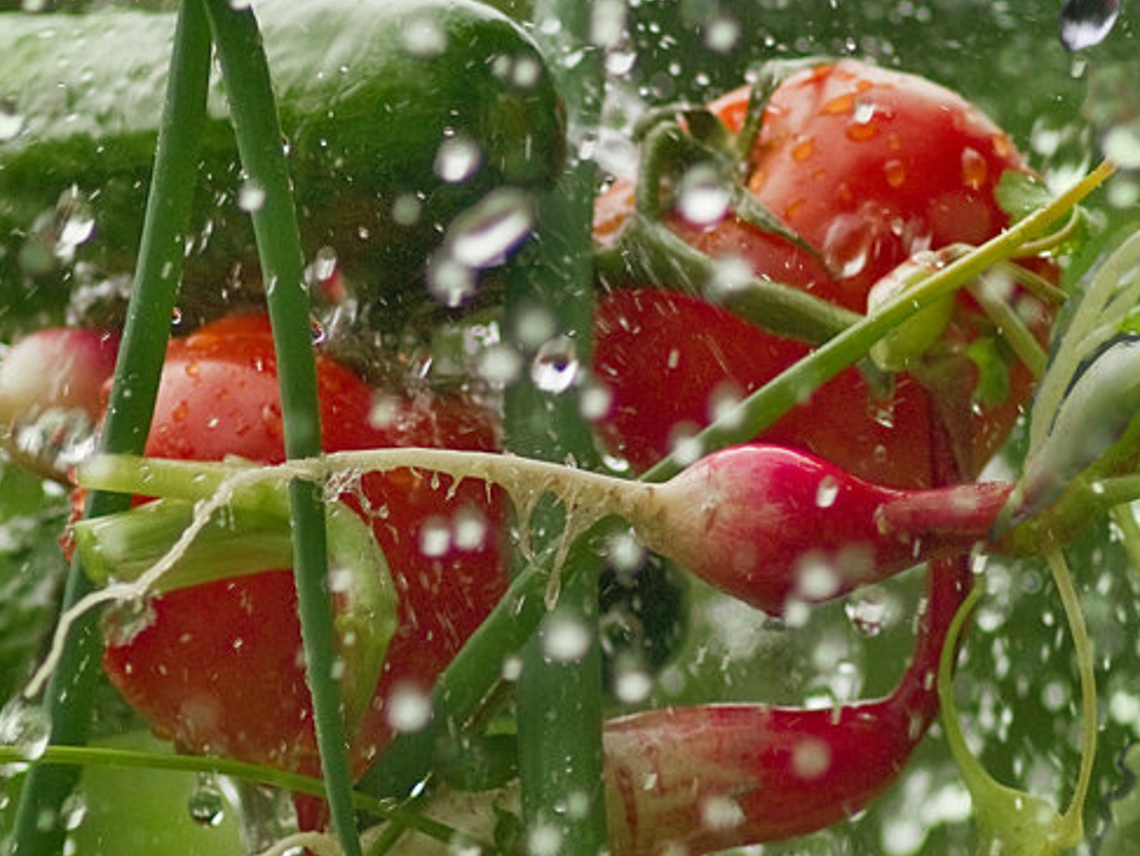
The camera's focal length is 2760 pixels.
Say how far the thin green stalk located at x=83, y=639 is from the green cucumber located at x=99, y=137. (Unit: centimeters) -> 7.5 centimeters.
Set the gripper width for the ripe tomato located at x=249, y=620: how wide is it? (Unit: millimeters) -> 52 millimeters.
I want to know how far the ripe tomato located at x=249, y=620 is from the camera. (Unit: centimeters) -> 35.8 centimeters.
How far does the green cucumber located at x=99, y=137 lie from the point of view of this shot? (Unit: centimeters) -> 38.5 centimeters.
